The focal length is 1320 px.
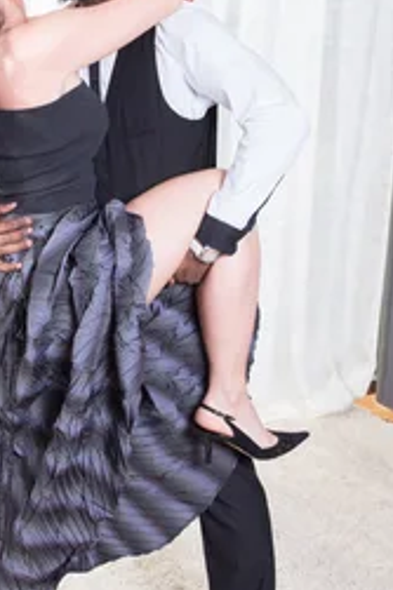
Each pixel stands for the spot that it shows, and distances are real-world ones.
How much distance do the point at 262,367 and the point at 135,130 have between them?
5.94 ft

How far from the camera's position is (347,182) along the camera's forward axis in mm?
4174

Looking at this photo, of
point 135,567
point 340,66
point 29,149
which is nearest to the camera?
point 29,149

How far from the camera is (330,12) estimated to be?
403 cm

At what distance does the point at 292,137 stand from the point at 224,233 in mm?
217

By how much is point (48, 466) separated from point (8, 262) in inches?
14.1

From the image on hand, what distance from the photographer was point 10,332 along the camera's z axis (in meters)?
2.30

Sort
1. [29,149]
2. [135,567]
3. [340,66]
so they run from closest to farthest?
[29,149] → [135,567] → [340,66]

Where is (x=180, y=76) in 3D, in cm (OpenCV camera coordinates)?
(-3, -41, 242)

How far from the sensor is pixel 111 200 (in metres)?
2.29

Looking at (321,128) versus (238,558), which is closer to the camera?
(238,558)

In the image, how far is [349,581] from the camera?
3.13 m

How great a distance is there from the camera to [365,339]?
437cm

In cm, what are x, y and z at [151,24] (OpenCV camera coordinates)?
(-8, -46, 224)

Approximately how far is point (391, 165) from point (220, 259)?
2073mm

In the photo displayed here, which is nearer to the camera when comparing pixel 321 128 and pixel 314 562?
pixel 314 562

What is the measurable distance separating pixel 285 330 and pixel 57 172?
6.55ft

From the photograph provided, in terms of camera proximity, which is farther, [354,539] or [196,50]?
[354,539]

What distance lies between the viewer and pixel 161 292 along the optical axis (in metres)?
2.37

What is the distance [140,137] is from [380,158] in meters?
1.88

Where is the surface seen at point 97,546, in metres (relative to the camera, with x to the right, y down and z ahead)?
(-0.18, 0.44, 2.36)

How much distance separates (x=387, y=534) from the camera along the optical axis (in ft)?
11.1

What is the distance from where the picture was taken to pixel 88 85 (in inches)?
93.4
